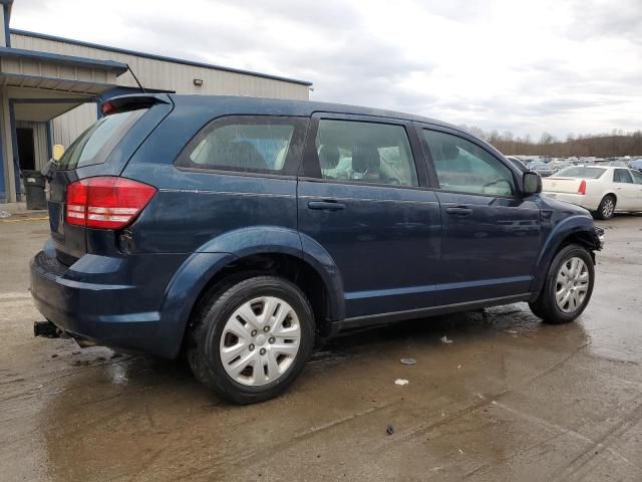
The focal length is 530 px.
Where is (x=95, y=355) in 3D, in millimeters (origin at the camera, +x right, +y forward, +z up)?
(-1692, 3994, -863)

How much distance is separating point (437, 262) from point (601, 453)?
1616mm

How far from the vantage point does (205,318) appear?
3006 mm

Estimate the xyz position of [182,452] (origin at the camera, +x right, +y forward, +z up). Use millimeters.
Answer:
(-709, 2715, -1078)

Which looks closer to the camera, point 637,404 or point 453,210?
point 637,404

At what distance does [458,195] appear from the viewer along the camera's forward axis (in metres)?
4.08

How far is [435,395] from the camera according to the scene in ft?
11.3

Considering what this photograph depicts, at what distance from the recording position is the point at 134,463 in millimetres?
2607

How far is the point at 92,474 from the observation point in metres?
2.51

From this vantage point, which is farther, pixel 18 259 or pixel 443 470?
pixel 18 259

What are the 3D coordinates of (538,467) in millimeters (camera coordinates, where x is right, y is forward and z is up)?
(1083, 2650, -1128)

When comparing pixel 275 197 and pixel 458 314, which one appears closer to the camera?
pixel 275 197

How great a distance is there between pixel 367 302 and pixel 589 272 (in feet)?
8.80

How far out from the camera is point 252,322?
10.3ft

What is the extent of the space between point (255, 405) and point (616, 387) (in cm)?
244

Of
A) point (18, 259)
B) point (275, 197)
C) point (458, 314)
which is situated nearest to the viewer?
point (275, 197)

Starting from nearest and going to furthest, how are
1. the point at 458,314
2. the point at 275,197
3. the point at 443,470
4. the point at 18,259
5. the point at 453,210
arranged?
the point at 443,470
the point at 275,197
the point at 453,210
the point at 458,314
the point at 18,259

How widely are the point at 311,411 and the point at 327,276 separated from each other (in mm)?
826

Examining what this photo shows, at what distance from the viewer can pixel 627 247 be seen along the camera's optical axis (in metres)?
10.3

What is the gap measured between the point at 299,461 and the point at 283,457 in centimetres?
9

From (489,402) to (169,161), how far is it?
243 centimetres

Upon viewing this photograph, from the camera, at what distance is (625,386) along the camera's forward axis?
3.64 metres

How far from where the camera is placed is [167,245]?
287 centimetres
